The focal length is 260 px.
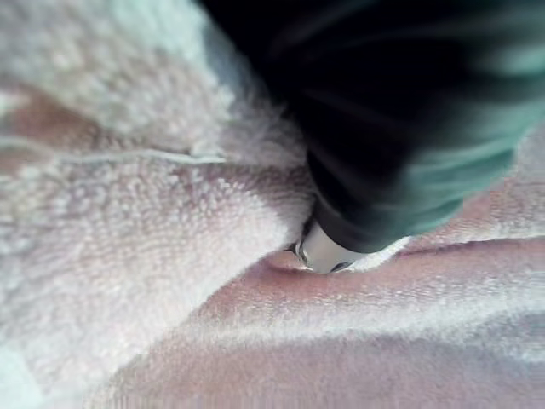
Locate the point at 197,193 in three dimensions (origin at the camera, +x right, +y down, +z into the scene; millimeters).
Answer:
(-25, -6, 81)

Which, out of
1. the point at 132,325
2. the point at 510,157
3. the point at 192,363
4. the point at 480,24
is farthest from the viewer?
the point at 192,363

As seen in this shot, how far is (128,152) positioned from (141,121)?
0.033 ft

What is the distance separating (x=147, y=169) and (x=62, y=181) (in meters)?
0.02

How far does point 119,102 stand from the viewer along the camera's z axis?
0.06 m

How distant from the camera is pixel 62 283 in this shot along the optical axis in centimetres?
7.2

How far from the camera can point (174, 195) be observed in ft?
0.26

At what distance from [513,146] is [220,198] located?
3.13 inches

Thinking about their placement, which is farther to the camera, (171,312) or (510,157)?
(171,312)

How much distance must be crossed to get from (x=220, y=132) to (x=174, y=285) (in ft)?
0.17

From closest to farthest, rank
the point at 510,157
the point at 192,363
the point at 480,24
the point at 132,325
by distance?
the point at 480,24 < the point at 510,157 < the point at 132,325 < the point at 192,363

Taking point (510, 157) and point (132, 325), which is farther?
point (132, 325)

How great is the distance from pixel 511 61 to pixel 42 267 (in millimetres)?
116

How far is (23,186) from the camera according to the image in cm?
6.4

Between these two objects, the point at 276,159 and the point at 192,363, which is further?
the point at 192,363

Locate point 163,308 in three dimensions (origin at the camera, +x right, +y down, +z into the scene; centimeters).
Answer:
(-4.1, 3.3, 9.0)

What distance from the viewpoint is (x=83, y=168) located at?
0.220ft

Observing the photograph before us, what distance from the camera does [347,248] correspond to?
84 mm

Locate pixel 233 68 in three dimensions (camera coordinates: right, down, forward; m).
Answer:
(-0.012, -0.037, 0.066)

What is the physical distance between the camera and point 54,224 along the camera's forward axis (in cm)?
6.8

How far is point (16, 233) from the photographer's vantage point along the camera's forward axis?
6.5 centimetres

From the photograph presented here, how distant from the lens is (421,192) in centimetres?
6.8
